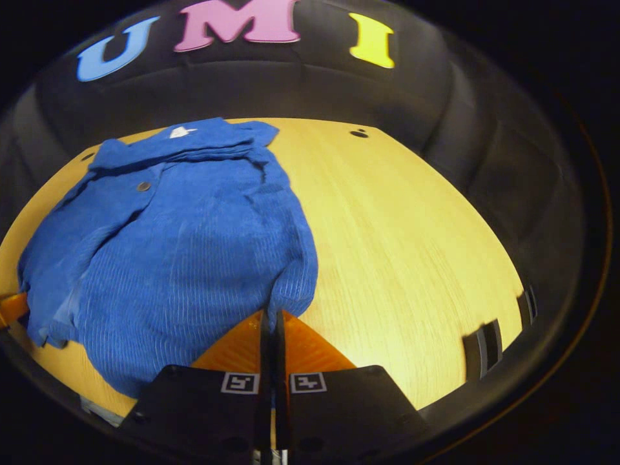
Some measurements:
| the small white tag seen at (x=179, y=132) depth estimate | 379 millimeters |
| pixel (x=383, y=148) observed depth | 467 millimeters |
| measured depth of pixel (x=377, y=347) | 140 millimeters |
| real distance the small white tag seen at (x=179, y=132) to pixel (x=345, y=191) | 434 millimeters |
